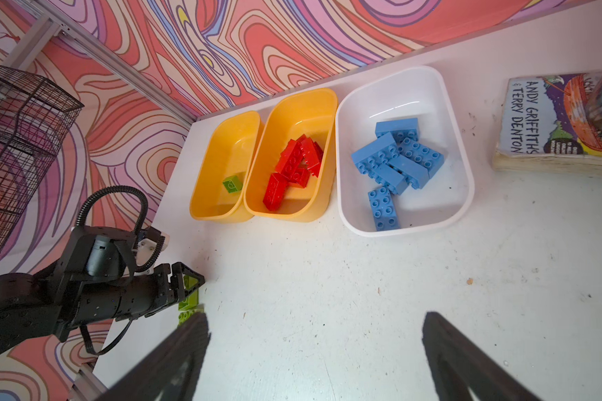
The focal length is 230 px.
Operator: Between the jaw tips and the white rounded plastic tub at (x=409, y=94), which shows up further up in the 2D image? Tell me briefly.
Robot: The white rounded plastic tub at (x=409, y=94) is further up in the 2D image.
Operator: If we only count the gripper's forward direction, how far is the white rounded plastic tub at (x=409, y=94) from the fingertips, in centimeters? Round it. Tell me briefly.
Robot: Around 36 centimeters to go.
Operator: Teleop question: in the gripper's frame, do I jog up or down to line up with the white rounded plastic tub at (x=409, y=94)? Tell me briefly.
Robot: Move up.
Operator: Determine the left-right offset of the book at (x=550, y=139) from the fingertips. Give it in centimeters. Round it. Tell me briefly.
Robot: 28 centimeters to the right, roughly.
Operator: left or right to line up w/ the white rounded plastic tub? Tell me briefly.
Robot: The answer is right.
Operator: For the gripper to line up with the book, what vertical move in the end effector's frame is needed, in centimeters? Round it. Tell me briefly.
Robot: It's 2 centimeters up.
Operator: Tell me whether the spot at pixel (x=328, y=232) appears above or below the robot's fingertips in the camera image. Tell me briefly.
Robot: In the camera image, the spot at pixel (x=328, y=232) is above the robot's fingertips.
